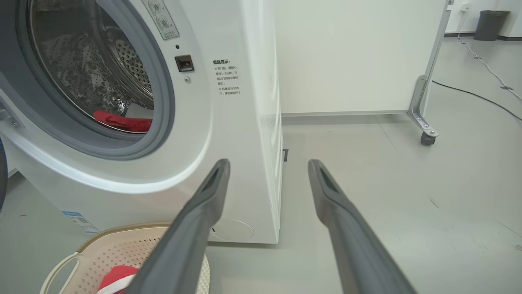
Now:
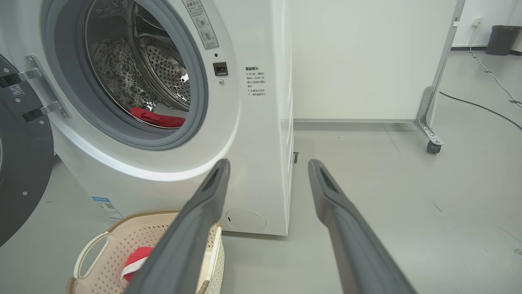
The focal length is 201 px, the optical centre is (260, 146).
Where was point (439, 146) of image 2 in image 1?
[433, 137]
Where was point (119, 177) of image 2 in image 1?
[87, 190]
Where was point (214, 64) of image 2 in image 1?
[176, 58]
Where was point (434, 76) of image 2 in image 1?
[427, 64]
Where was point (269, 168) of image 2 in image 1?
[252, 175]
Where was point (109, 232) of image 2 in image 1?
[79, 252]
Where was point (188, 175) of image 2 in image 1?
[164, 185]
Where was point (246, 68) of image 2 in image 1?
[214, 62]
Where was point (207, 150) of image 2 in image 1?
[181, 158]
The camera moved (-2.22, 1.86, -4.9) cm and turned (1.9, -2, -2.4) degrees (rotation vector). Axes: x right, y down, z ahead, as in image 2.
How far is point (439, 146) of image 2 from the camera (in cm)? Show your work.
In image 1: (433, 137)
Lens distortion: small
With the camera's turn undone = (433, 137) rotated by (-1.9, 2, 2.4) degrees = (446, 151)
Parallax in x = 446 - 439 = 7 px, too small to triangulate
Estimated depth ~ 75.2 cm
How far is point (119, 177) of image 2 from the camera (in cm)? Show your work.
In image 1: (87, 190)
Lens distortion: too large to triangulate
Estimated depth ~ 48.5 cm
